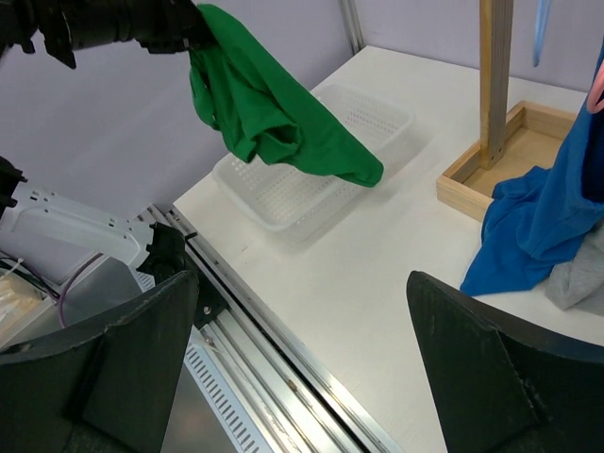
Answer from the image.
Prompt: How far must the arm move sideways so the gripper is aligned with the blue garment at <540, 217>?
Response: About 27.1 cm to the right.

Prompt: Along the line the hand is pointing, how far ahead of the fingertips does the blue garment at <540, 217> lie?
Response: Approx. 20.0 cm.

